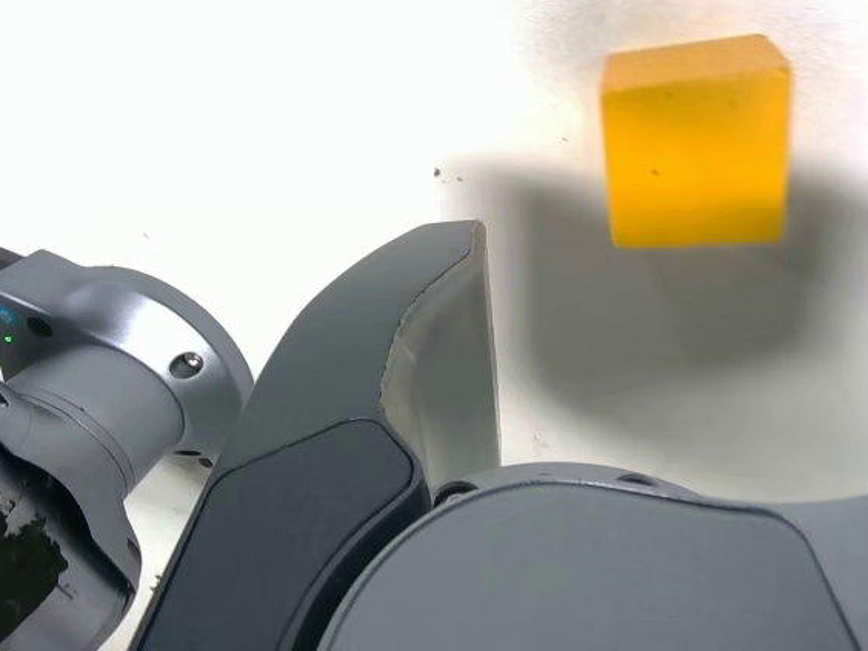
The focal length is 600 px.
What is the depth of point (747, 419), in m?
0.220
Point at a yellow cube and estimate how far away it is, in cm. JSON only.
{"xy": [693, 111], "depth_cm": 13.2}
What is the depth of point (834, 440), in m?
0.216
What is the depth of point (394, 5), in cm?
17.4
